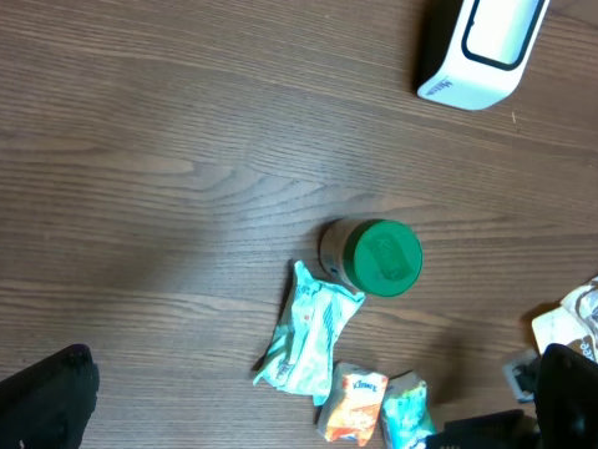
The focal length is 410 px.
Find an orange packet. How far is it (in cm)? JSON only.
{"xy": [349, 413], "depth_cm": 39.3}
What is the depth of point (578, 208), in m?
0.507
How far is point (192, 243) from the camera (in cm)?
37.8
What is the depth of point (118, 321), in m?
0.362
